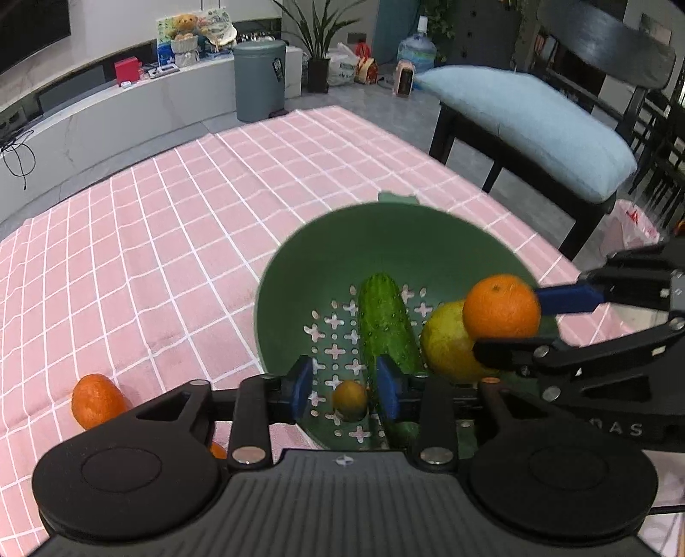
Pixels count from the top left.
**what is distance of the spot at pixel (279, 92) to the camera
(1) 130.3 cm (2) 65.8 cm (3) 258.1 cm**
(1) 130.3 cm

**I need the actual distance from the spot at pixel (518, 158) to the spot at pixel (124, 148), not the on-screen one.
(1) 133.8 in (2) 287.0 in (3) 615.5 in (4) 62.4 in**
(4) 62.4 in

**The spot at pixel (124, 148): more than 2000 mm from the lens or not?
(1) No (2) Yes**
(1) No

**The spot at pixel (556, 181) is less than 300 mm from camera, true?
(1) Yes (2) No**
(2) No

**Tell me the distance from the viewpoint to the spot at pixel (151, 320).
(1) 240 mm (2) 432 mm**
(1) 240 mm

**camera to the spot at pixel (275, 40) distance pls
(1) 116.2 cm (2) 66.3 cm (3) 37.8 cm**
(1) 116.2 cm

